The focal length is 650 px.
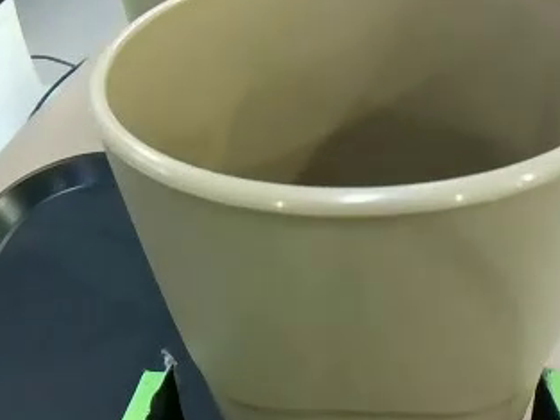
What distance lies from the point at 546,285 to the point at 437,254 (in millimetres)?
21

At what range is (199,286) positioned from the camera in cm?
8.6

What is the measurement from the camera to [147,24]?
0.365 ft

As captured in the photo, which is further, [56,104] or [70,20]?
[70,20]

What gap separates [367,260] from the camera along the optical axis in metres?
0.07

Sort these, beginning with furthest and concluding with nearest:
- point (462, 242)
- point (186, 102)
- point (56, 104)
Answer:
point (56, 104) > point (186, 102) > point (462, 242)

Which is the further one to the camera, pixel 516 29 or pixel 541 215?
pixel 516 29

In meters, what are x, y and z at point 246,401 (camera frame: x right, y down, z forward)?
(-0.006, 0.031, 0.103)

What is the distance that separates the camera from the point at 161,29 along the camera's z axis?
11.5 centimetres

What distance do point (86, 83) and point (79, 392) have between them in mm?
281

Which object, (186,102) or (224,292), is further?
(186,102)

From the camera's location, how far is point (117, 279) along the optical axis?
0.29 meters

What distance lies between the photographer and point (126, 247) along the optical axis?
310mm

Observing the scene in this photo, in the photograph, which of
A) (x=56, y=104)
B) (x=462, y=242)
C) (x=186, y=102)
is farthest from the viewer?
(x=56, y=104)

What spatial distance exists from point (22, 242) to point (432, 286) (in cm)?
29.1

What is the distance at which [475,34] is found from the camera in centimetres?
12.2

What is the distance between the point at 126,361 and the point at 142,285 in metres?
0.04

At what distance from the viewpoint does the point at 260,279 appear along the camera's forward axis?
0.08m

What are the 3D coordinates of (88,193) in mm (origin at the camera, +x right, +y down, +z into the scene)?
(-106, -9, 347)

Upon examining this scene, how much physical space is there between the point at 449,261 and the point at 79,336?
228mm

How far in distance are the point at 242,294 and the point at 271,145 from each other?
0.07 m

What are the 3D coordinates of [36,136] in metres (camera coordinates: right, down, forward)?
(-0.163, -0.048, 0.411)

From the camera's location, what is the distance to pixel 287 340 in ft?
0.27
